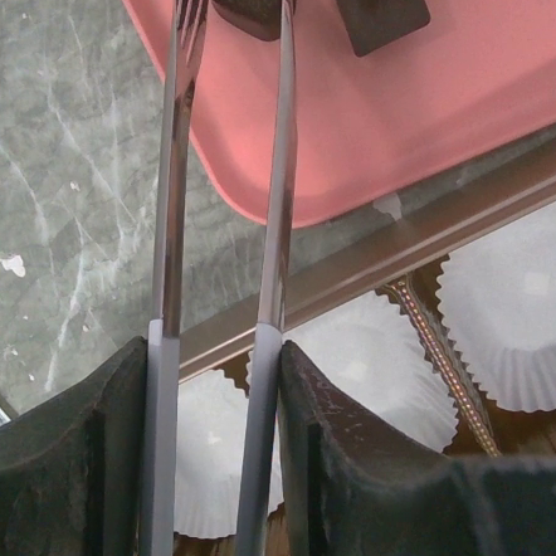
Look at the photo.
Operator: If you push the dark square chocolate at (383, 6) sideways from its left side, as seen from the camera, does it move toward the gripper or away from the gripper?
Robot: away from the gripper
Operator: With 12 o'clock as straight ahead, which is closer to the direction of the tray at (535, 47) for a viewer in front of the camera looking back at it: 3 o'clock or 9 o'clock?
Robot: 9 o'clock
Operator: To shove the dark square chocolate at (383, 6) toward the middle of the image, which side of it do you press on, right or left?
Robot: right
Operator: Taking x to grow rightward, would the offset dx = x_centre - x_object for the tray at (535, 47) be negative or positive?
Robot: negative
